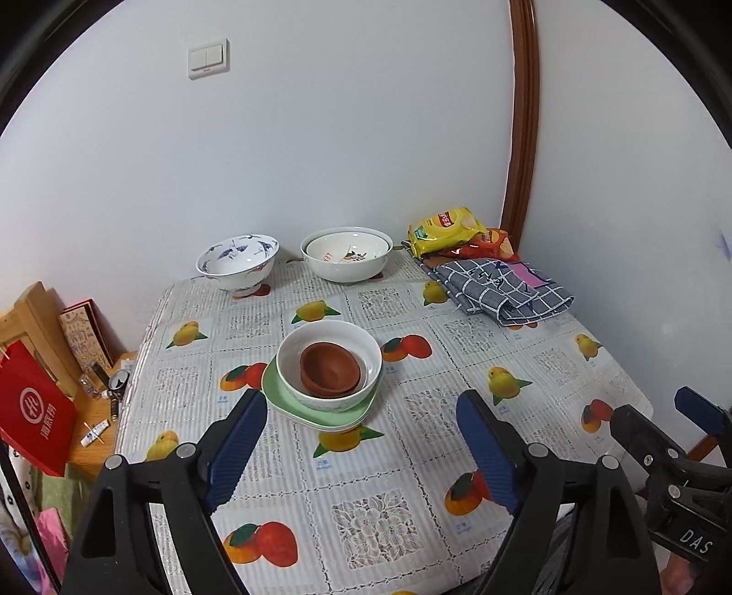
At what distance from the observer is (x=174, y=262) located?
57.9cm

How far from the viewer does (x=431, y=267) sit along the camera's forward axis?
62.1 centimetres

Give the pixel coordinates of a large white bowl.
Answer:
(346, 258)

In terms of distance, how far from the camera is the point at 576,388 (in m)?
0.352

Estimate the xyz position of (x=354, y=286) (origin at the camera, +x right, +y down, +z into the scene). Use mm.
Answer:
(-14, -63, 571)

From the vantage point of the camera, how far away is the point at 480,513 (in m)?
0.232

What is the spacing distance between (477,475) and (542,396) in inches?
6.77

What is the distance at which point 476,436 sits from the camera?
94 millimetres

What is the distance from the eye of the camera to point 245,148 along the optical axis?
0.490 m

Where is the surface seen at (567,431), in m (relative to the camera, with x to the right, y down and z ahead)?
(0.295, 0.163, 0.297)

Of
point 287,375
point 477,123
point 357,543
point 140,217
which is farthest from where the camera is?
point 477,123

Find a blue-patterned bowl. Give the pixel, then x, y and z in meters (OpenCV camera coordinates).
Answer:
(238,263), at (-0.285, -0.125, 0.595)

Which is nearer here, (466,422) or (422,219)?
(466,422)

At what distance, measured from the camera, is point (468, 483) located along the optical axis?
0.263m

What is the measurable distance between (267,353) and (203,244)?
36.4cm

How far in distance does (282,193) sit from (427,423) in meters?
0.551

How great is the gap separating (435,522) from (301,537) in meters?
0.139

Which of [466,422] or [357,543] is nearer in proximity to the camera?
[466,422]

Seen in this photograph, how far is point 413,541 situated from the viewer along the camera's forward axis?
0.215m
